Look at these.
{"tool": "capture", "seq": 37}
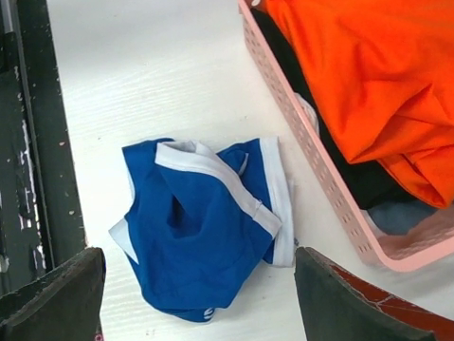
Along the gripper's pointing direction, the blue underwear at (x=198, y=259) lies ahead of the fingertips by 4 inches.
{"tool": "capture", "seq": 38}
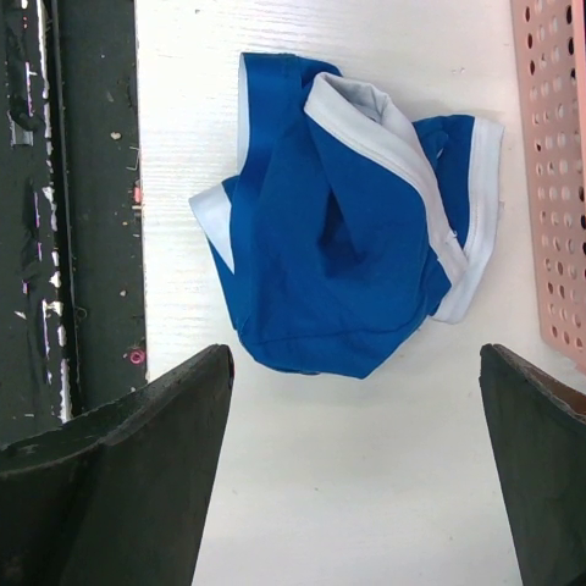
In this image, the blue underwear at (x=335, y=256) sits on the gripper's left.
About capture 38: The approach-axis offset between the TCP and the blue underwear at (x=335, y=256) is 4 inches.
